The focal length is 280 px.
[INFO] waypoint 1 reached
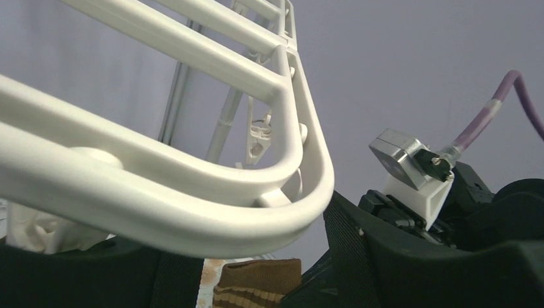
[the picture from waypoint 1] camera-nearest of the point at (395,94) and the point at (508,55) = point at (508,55)
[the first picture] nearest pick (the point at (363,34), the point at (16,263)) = point at (16,263)
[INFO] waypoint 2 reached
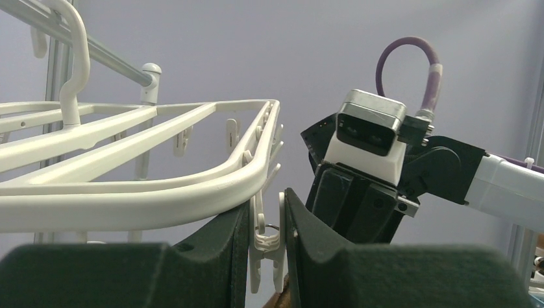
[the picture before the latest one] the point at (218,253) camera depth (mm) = 60
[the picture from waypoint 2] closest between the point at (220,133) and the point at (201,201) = point at (201,201)
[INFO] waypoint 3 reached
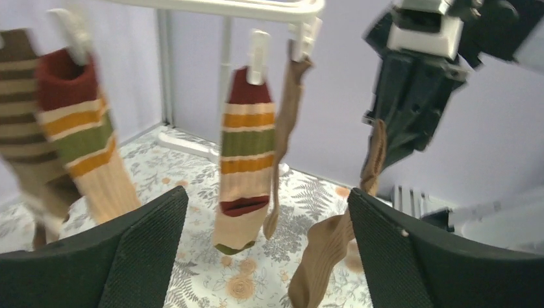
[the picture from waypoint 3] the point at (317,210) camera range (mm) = 641
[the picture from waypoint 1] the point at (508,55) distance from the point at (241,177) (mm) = 452
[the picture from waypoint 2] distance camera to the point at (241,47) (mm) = 628
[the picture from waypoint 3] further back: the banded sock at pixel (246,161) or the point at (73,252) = banded sock at pixel (246,161)
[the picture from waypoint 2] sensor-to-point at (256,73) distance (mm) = 628
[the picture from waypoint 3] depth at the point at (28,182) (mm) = 328
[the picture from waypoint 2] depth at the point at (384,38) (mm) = 624
